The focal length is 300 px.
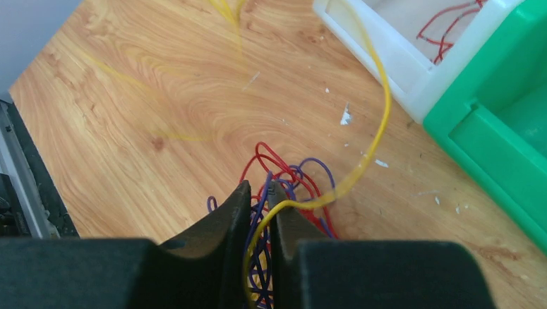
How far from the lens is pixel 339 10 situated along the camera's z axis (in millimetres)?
201

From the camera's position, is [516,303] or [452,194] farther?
[452,194]

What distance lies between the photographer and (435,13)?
0.690ft

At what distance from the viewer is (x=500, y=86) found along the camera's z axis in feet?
0.466

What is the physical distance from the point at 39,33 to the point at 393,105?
1.844 feet

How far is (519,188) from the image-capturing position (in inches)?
5.10

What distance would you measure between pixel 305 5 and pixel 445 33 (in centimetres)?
12.1

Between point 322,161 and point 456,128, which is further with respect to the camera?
point 322,161

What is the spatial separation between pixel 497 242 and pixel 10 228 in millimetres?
422

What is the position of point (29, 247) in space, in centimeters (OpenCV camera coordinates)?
(-2.7, 1.0, 3.4)

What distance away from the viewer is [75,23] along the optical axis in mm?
451

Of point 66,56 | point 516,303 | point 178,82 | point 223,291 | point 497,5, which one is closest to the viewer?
point 223,291

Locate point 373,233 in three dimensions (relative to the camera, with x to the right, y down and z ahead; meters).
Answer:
(0.060, 0.048, 0.182)

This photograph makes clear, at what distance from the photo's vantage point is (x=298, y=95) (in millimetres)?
238

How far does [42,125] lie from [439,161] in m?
0.447

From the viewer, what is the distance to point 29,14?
465 millimetres

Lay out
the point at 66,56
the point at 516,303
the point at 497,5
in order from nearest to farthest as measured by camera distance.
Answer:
the point at 497,5, the point at 516,303, the point at 66,56

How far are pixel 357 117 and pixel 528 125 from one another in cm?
9.4

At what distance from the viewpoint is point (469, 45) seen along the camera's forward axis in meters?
0.131

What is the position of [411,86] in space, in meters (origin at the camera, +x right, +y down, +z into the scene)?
(0.076, -0.037, 0.164)

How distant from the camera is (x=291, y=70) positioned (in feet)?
0.819

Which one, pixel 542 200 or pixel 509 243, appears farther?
pixel 509 243
